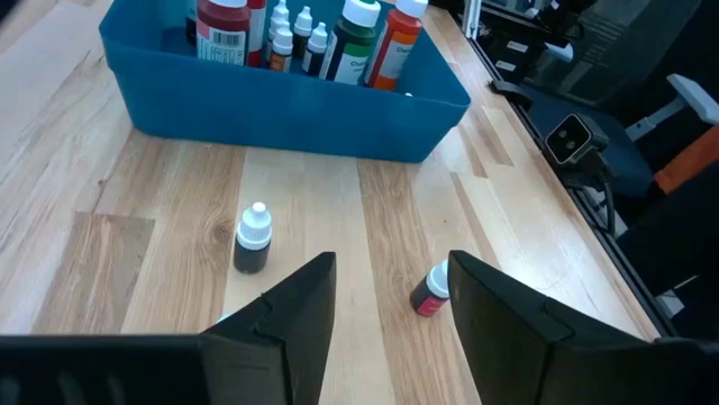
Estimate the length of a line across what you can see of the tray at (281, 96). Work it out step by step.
Physical span ≈ 25.0 cm
Opposite edges: (108, 61), (469, 101)
Span in the image = √((469 - 108)² + (101 - 61)²) = 363 px
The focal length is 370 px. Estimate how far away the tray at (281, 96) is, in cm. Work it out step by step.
Distance = focal length · physical span / span in the image = 370 · 25.0 / 363 = 25.5 cm
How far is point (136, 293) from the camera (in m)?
0.184
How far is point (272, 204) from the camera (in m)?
0.250
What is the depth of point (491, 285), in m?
0.080
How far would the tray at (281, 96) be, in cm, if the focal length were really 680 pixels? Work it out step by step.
Distance = focal length · physical span / span in the image = 680 · 25.0 / 363 = 46.8 cm
